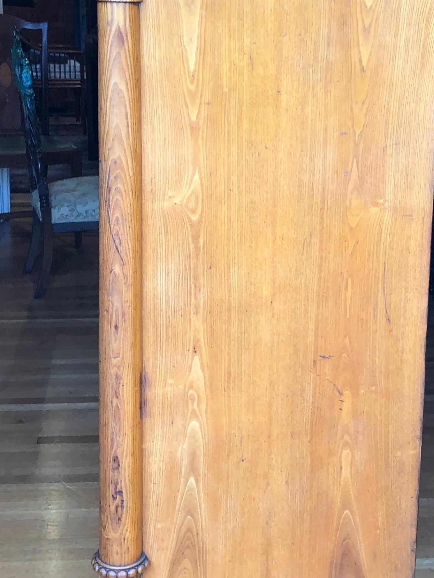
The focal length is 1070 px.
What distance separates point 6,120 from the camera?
5316 mm

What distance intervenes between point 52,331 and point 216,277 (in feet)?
8.00

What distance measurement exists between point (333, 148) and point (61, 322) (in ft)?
8.69

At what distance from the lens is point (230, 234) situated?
64.4 inches

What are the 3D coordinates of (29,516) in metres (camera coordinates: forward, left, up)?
(2.72, 0.46, -0.55)

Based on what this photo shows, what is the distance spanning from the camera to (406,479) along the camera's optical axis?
5.65 feet

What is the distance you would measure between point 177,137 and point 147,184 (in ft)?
0.28

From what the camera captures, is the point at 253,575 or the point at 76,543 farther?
the point at 76,543

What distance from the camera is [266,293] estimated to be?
1656 mm

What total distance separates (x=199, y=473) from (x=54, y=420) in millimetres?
1599

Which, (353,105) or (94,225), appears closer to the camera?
(353,105)

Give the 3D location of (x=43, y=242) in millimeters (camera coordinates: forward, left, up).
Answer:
(4376, 701, 191)

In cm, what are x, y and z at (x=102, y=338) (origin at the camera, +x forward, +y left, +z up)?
(166, 17, -7)

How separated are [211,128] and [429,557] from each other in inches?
53.9

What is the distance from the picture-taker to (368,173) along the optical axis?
1605 millimetres

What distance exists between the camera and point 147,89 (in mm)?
1575

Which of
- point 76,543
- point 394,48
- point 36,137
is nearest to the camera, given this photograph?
point 394,48

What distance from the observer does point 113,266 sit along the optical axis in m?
1.60

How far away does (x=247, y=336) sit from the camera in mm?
1676

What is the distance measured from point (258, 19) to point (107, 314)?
496 mm

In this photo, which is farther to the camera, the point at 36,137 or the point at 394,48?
the point at 36,137

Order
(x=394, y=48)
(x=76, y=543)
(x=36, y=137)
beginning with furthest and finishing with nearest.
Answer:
(x=36, y=137), (x=76, y=543), (x=394, y=48)

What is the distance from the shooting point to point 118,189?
1.58 m
